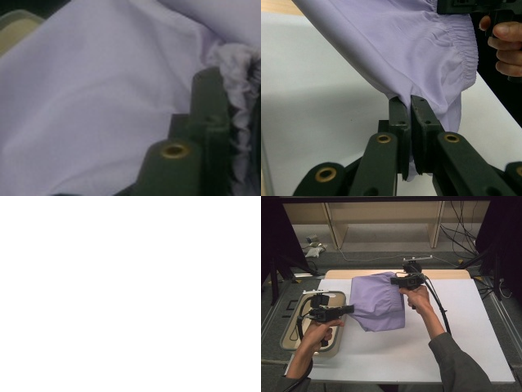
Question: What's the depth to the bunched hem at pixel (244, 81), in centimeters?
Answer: 8.8 centimetres

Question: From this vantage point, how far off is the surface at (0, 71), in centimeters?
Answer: 20.1 centimetres

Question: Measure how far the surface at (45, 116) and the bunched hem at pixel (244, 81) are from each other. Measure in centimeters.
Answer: 12.2 centimetres

